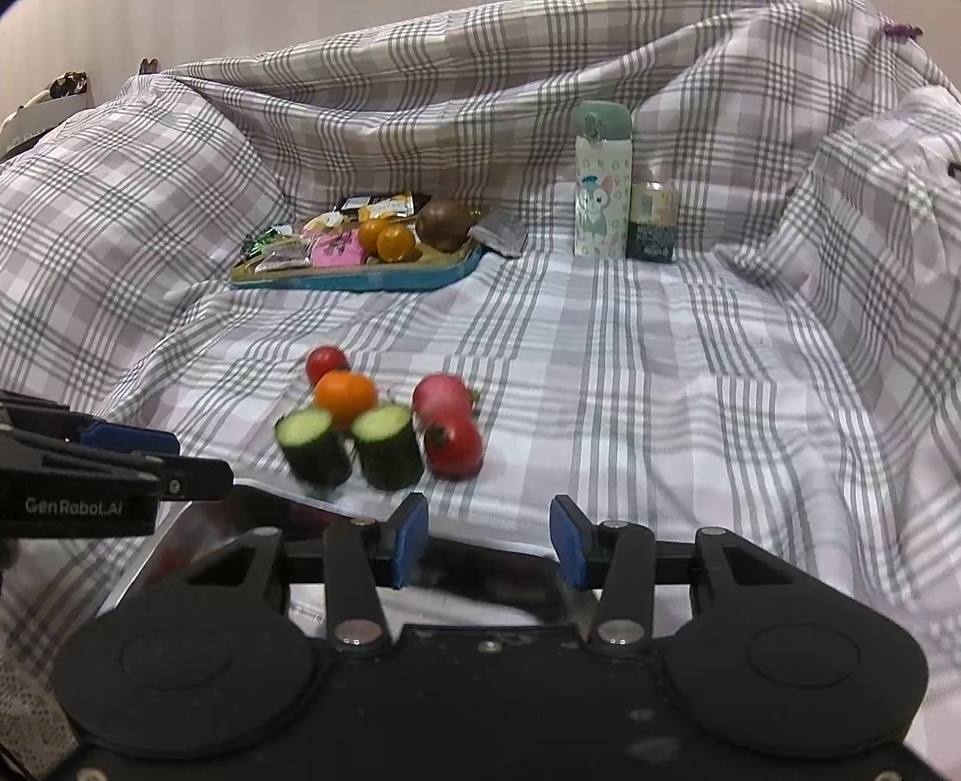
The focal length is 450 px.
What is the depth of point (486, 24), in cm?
39.3
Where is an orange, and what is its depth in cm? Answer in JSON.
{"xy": [395, 242], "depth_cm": 40.8}
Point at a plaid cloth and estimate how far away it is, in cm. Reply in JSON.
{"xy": [769, 386], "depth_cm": 27.6}
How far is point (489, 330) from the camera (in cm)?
37.1
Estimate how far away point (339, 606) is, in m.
0.062
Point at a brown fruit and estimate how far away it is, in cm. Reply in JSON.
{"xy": [445, 220], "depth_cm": 44.7}
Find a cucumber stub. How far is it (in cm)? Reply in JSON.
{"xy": [385, 440], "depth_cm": 22.5}
